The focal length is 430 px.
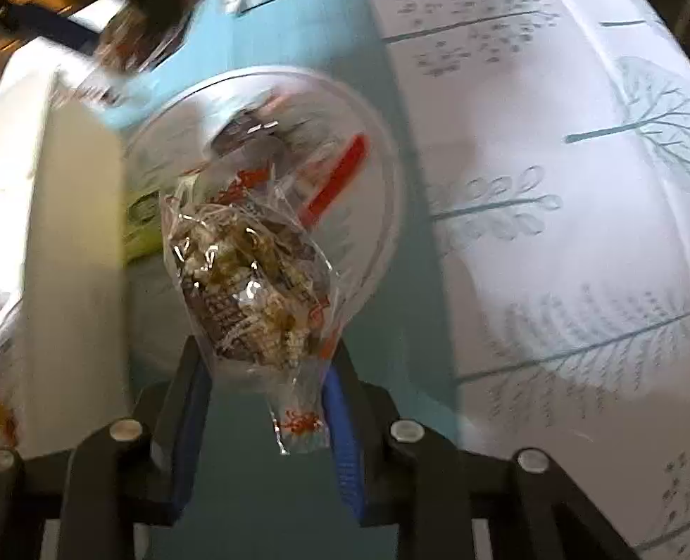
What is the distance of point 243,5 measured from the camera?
28.4cm

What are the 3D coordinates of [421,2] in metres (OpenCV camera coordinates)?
(0.063, -0.193, 0.258)

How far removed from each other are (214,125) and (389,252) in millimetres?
147

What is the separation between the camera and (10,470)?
5.7 centimetres

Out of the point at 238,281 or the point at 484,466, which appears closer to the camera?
the point at 484,466

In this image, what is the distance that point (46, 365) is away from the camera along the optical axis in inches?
6.13

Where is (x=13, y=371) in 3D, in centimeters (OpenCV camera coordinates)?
(-17.1, 5.4, 17.4)

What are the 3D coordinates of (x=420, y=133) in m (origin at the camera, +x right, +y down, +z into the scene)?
(0.045, -0.082, 0.233)

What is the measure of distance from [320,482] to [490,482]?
14.0 centimetres

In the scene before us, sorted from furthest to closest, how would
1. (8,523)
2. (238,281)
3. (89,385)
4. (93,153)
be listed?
(93,153) > (89,385) > (238,281) > (8,523)

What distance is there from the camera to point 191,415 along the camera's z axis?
9.0 cm

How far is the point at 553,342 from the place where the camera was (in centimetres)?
19.3

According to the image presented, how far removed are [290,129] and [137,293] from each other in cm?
13.8

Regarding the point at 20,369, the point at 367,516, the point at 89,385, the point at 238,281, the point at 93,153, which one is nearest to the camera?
the point at 367,516

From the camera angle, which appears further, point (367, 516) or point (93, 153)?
point (93, 153)

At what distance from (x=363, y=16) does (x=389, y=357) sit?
22.8 cm

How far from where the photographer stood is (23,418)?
13.4cm

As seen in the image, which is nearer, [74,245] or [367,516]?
[367,516]

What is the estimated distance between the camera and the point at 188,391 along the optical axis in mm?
94

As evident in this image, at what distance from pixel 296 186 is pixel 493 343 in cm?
13.6

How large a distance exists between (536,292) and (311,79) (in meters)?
0.188

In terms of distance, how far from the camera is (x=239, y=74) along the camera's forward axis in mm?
271

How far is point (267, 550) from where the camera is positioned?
0.623ft
